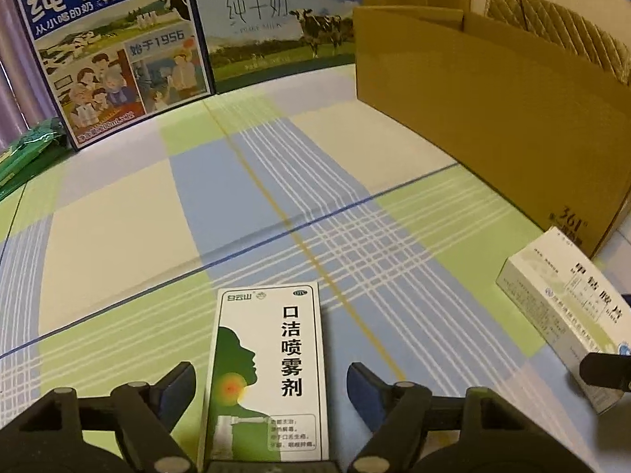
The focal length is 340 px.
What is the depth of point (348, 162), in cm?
29.6
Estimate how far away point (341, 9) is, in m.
0.396
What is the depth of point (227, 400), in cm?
14.0
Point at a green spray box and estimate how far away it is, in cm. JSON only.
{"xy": [271, 373], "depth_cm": 14.8}
